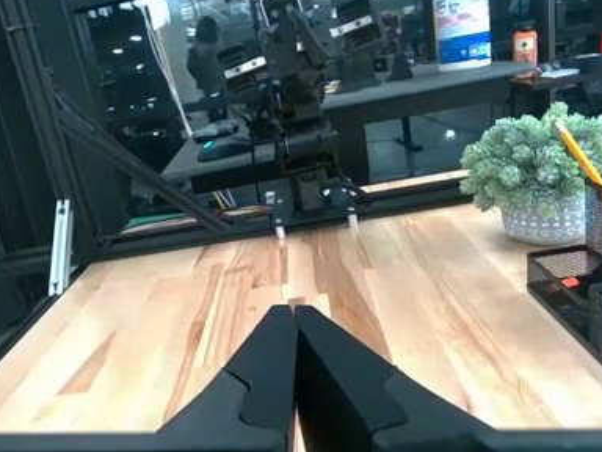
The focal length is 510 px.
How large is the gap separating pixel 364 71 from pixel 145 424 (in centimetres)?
94.4

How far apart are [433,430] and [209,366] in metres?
0.413

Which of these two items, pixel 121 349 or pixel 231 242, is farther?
pixel 231 242

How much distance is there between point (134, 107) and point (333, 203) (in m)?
3.011

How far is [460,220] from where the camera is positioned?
686mm

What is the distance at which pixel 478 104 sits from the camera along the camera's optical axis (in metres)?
1.058

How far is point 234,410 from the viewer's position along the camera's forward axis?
6.1 centimetres

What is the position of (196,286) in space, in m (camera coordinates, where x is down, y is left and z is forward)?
(0.075, 0.129, 0.619)

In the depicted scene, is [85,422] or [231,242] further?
[231,242]

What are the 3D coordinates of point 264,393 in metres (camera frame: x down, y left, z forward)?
(0.022, 0.005, 0.067)

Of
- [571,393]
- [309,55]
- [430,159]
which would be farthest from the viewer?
[430,159]

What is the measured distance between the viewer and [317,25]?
550mm

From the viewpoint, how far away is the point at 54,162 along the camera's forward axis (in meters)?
0.704

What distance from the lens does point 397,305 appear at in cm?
50.0

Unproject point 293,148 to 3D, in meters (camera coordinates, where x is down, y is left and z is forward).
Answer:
(-0.108, 0.012, 0.718)

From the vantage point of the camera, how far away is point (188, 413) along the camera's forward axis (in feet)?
0.200

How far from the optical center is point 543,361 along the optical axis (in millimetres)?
390

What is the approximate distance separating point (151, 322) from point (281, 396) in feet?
1.679

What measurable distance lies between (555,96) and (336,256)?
6.639ft

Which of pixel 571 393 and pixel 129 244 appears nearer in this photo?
pixel 571 393

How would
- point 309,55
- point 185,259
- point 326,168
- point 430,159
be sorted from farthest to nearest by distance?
point 430,159
point 326,168
point 185,259
point 309,55

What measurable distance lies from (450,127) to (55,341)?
3.137 metres

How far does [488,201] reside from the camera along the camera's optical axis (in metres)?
0.573
